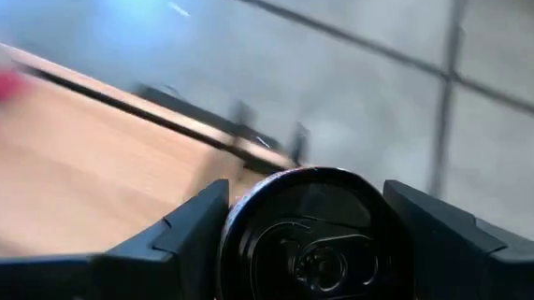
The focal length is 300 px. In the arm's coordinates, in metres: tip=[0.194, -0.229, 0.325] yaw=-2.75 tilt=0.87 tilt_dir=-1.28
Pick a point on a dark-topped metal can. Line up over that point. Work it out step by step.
Dark-topped metal can: at (315, 238)
Spot straight below the gripper: (316, 191)
Error right in the picture ≈ -0.005 m
Error up in the picture ≈ -0.021 m
Picture right, in the arm's axes = (cos(yaw), sin(yaw)) = (cos(-2.75), sin(-2.75)) = (-0.924, -0.382)
Picture up, in the arm's axes = (-sin(yaw), cos(yaw)) = (0.382, -0.924)
Move = error right × picture right + error up × picture up = -0.005 × (-0.924, -0.382) + (-0.021) × (0.382, -0.924) = (-0.003, 0.021) m
New position = tip + move = (0.194, -0.229) + (-0.003, 0.021) = (0.191, -0.208) m
Distance to move = √((-0.003)² + 0.021²) = 0.021 m
Lined up before moving (within 0.02 m)? 0.021 ≥ 0.02, so no
